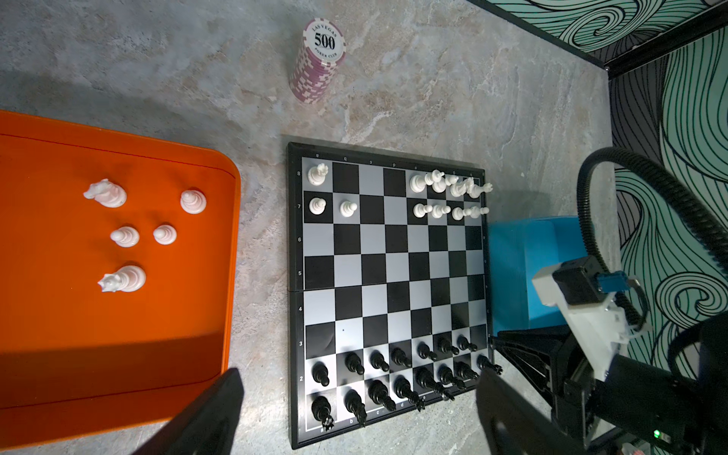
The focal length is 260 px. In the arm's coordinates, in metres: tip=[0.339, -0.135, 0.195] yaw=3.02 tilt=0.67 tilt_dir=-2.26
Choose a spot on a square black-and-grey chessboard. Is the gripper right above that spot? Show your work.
Square black-and-grey chessboard: at (390, 283)
Where the gripper would land: (284, 303)
Error right in the picture ~ 0.117 m
Error up in the picture ~ 0.015 m
Picture right, in the arm's axes = (cos(yaw), sin(yaw)) = (cos(3.02), sin(3.02)) = (-0.993, 0.121)
Picture up, in the arm's axes = (-sin(yaw), cos(yaw)) = (-0.121, -0.993)
Move = error right * picture right + error up * picture up = 0.117 * (-0.993, 0.121) + 0.015 * (-0.121, -0.993) = (-0.118, -0.001) m
Goal = tip + move = (0.339, -0.135) + (-0.118, -0.001) = (0.221, -0.136) m
Length of the move = sqrt((-0.118)**2 + (-0.001)**2) = 0.118 m
Lined up (within 0.02 m)? 0.118 >= 0.02, so no
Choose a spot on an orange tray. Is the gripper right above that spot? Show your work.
Orange tray: at (110, 359)
Where the gripper would land: (284, 303)
Error right in the picture ~ -0.136 m
Error up in the picture ~ -0.032 m
Picture right, in the arm's axes = (cos(yaw), sin(yaw)) = (cos(3.02), sin(3.02)) = (-0.993, 0.121)
Picture up, in the arm's axes = (-sin(yaw), cos(yaw)) = (-0.121, -0.993)
Move = error right * picture right + error up * picture up = -0.136 * (-0.993, 0.121) + (-0.032) * (-0.121, -0.993) = (0.139, 0.015) m
Goal = tip + move = (0.339, -0.135) + (0.139, 0.015) = (0.478, -0.120) m
Length of the move = sqrt(0.139**2 + 0.015**2) = 0.140 m
Lined up (within 0.02 m)? 0.140 >= 0.02, so no
